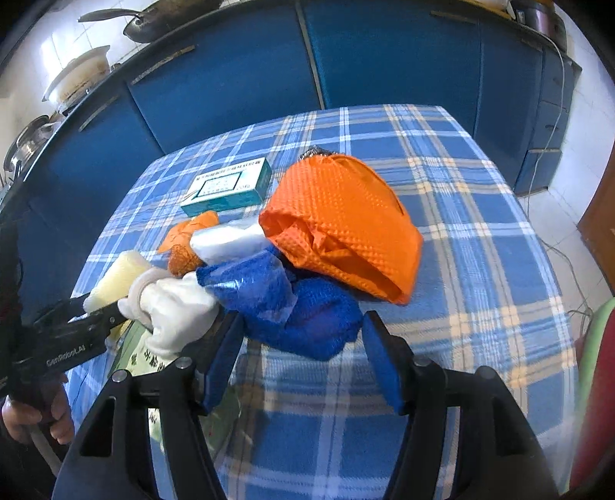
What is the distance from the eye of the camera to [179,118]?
0.40 m

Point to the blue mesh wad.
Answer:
(308,319)

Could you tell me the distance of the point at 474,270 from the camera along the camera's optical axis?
123 mm

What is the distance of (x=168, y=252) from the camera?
0.680ft

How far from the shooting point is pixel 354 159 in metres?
0.14

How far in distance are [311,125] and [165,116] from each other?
1.136 feet

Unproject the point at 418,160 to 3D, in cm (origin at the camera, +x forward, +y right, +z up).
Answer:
(19.8, 11.1, 9.1)

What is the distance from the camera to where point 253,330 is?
0.375ft

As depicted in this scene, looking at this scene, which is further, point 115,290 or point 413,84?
point 413,84

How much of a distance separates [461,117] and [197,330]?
748 mm

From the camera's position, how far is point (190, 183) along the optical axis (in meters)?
0.28

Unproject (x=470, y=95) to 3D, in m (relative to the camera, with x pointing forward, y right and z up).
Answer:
(0.414, 0.454, 0.435)

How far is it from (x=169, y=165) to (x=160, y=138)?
0.484 ft

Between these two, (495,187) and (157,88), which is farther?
(157,88)

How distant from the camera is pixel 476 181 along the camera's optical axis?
16.6 cm

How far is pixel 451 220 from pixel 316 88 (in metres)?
0.42

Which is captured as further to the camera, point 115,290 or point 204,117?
point 204,117

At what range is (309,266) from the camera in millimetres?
115
